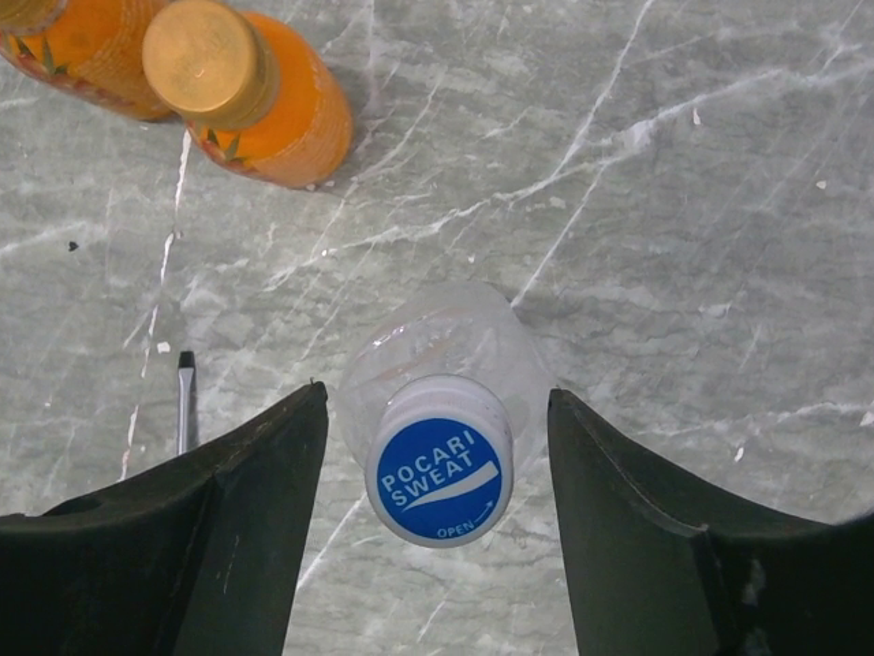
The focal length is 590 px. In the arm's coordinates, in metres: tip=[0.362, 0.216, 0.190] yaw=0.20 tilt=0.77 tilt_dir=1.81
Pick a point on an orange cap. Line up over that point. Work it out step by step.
Orange cap: pixel (206, 58)
Going straight down, the gripper lands at: (434, 399)
Gap right in the image ≈ -0.080 m
Gap up in the image ≈ 0.102 m
Image right, in the arm's axes = (cos(yaw), sin(yaw)) = (cos(0.20), sin(0.20)) = (0.980, 0.199)
Image up, in the arm's axes = (-sin(yaw), cos(yaw)) = (-0.199, 0.980)
Move = gap right × image right + gap up × image up = -0.080 × (0.980, 0.199) + 0.102 × (-0.199, 0.980) = (-0.099, 0.084) m
Goal = tip + move = (0.362, 0.216) + (-0.099, 0.084) = (0.263, 0.300) m
Length of the move = √((-0.099)² + 0.084²) = 0.130 m
Lined up to begin with (within 0.02 m)? 0.130 ≥ 0.02, so no
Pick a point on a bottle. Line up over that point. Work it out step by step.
Bottle: pixel (239, 75)
Going straight down, the gripper lands at: (434, 399)
Gap right in the image ≈ -0.069 m
Gap up in the image ≈ 0.096 m
Image right, in the arm's axes = (cos(yaw), sin(yaw)) = (cos(0.20), sin(0.20)) = (0.980, 0.199)
Image up, in the arm's axes = (-sin(yaw), cos(yaw)) = (-0.199, 0.980)
Move = gap right × image right + gap up × image up = -0.069 × (0.980, 0.199) + 0.096 × (-0.199, 0.980) = (-0.087, 0.080) m
Goal = tip + move = (0.362, 0.216) + (-0.087, 0.080) = (0.275, 0.296) m
Length of the move = √((-0.087)² + 0.080²) = 0.118 m
Lined up to begin with (within 0.02 m)? 0.118 ≥ 0.02, so no
